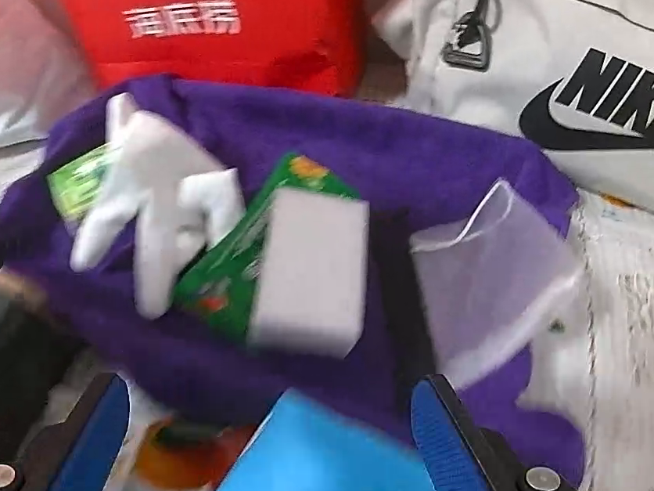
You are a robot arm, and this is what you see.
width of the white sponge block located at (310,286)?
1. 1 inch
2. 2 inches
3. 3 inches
2.

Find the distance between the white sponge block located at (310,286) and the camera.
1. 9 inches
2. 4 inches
1.

